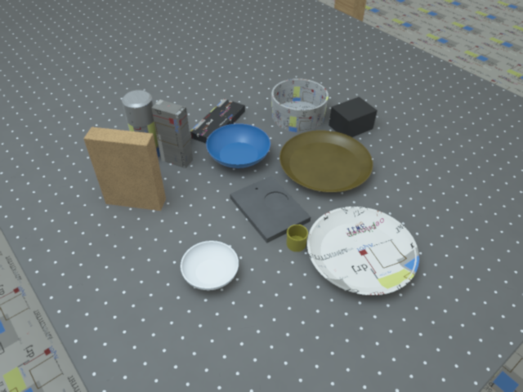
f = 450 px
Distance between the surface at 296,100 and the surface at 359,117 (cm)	17.8
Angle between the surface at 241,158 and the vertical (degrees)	90
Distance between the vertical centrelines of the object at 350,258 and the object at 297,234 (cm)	10.6
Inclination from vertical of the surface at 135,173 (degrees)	0
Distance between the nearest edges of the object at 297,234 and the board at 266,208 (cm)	1.1
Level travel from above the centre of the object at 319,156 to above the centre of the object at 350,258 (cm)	21.7
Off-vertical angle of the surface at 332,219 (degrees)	49
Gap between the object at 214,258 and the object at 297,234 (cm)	8.8
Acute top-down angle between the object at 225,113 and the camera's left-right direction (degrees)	62
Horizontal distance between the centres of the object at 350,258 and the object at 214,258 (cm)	24.5
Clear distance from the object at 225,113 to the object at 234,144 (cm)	1.1
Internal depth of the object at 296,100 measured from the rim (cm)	5.5
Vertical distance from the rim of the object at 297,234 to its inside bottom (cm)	2.7
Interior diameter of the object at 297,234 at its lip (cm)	3.1
